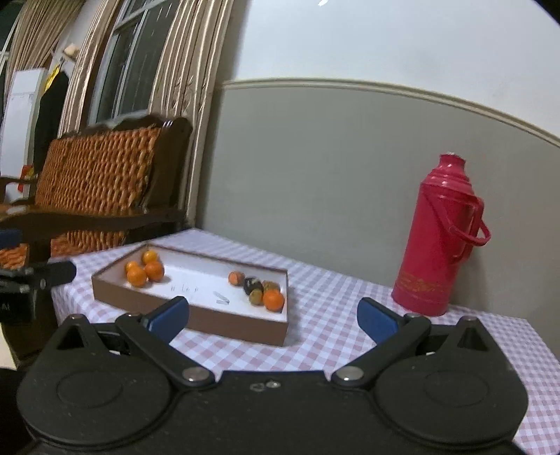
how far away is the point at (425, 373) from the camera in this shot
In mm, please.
51 millimeters.
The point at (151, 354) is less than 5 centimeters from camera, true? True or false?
false
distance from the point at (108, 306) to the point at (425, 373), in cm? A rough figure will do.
Looks like 45 centimeters.
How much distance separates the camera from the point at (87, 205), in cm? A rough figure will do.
It's 92 centimeters away.
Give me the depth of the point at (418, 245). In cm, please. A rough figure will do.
Around 53 centimeters.
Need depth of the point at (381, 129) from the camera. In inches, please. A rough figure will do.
About 25 inches.
